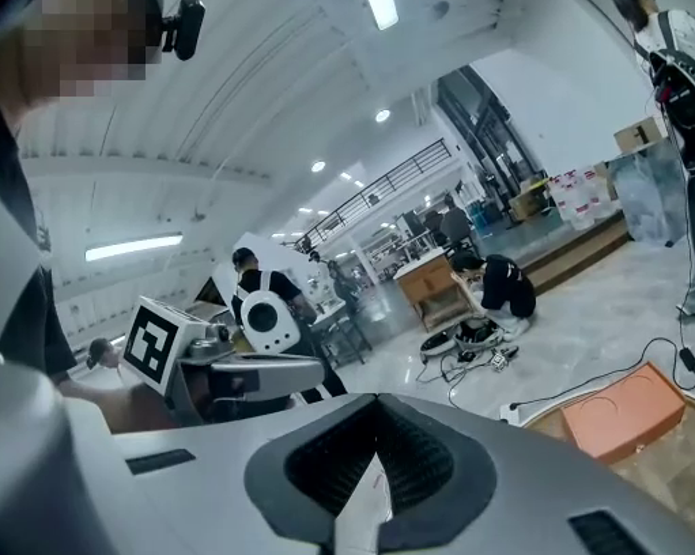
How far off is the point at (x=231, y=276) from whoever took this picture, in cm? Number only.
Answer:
359.5
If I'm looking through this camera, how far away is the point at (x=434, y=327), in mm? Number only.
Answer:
2205
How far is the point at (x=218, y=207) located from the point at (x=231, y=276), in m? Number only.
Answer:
1.331
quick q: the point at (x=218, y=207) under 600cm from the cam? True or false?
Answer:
True
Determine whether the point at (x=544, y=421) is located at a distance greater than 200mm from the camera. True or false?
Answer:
True
